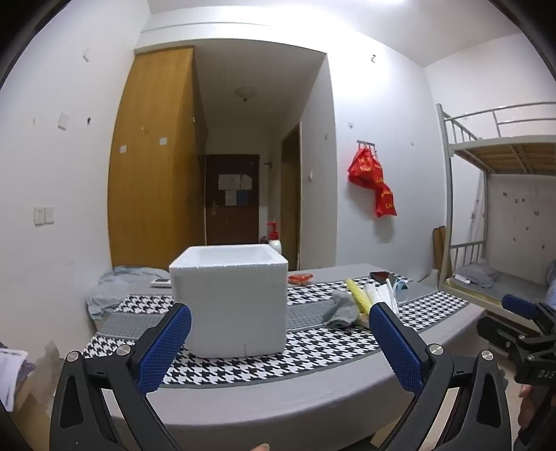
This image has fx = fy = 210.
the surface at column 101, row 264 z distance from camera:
1183 mm
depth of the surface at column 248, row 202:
4097 mm
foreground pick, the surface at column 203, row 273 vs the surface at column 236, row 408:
the surface at column 236, row 408
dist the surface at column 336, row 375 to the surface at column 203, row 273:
248 mm
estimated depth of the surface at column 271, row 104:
2763 mm
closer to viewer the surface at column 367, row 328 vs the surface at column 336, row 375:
the surface at column 336, row 375
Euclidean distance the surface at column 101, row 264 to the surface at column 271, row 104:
2999 mm
